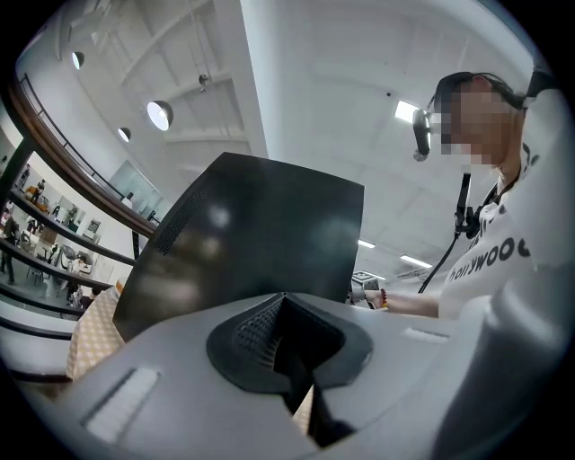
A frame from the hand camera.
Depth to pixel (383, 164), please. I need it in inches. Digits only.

88.0

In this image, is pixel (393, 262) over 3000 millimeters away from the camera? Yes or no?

Yes

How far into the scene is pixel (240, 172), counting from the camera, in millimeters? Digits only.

243

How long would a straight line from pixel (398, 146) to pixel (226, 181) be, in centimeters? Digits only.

297.9

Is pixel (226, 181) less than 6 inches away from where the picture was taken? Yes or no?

No

